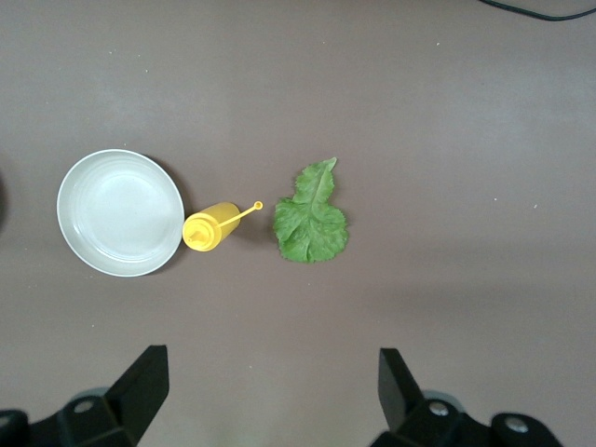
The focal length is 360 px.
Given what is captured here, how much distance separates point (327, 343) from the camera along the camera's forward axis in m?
0.607

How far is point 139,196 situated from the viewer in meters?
0.567

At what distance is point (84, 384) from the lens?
2.074 feet

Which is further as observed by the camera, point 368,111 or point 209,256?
point 209,256

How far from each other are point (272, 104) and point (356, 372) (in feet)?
1.510

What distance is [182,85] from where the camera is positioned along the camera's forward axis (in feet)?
1.770

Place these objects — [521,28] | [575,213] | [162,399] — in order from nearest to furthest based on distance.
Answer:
[162,399] → [521,28] → [575,213]

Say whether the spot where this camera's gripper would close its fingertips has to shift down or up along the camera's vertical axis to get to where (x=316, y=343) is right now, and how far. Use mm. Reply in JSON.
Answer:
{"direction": "down", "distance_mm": 140}

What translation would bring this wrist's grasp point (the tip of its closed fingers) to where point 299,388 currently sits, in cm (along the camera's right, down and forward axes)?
(0.9, 22.5, 46.0)

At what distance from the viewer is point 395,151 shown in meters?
0.549

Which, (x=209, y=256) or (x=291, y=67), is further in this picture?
(x=209, y=256)

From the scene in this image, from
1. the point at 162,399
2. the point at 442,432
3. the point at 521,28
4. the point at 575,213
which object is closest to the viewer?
the point at 442,432

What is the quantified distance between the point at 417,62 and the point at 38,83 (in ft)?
1.877

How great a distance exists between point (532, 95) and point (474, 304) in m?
0.333

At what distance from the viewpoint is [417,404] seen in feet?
0.361

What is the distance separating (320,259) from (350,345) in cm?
16.1

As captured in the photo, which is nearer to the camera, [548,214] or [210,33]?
[210,33]

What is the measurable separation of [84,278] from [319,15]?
560 millimetres

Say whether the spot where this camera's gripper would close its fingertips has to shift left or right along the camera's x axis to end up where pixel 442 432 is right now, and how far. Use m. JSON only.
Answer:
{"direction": "right", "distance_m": 0.048}

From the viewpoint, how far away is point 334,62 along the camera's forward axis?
20.84 inches

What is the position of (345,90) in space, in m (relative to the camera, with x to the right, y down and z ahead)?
(0.068, -0.200, 0.536)

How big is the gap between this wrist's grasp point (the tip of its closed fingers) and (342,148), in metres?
0.432

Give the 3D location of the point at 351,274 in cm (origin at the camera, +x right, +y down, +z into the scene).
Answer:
(8.3, 8.0, 58.5)

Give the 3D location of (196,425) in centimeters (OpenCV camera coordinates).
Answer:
(-18.6, 35.9, 64.2)

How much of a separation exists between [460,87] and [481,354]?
0.435 metres

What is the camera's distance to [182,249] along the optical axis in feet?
1.918

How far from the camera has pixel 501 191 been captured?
0.556 metres
